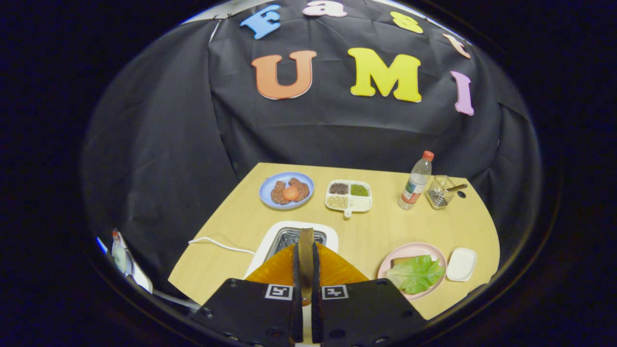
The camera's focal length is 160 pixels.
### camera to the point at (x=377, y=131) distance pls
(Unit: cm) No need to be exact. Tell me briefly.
The depth of the point at (x=377, y=131) is 68 centimetres.

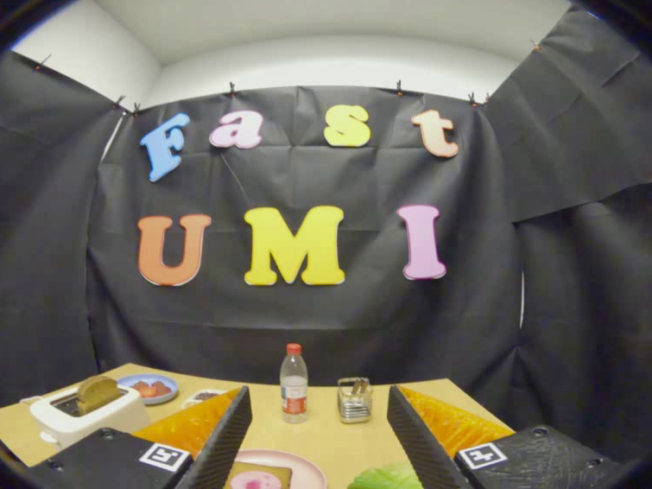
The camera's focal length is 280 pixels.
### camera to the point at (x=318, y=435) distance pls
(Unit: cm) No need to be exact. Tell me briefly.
The depth of the point at (x=318, y=435) is 46 centimetres.

